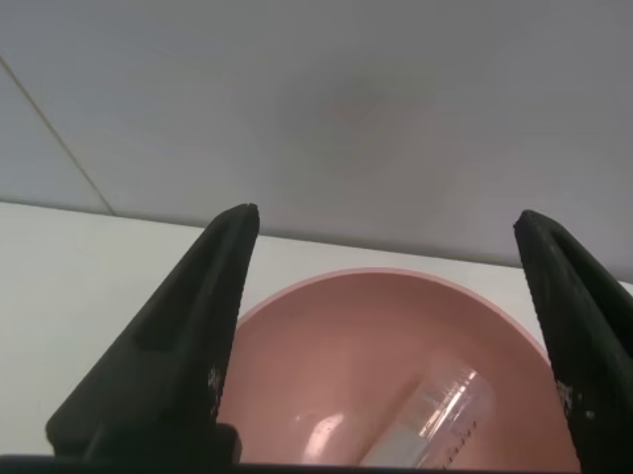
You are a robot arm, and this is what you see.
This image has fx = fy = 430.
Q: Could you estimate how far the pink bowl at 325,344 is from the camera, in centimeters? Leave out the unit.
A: 20.7
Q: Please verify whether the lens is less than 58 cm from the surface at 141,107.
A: Yep.
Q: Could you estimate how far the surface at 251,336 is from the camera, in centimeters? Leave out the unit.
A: 18.3
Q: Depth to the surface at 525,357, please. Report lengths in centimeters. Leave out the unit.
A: 16.6
